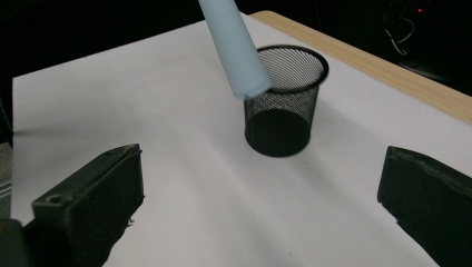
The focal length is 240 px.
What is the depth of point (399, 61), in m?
1.454
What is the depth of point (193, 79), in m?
0.415
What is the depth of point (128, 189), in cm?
7.9
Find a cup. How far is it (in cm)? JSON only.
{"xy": [279, 110], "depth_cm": 23.8}
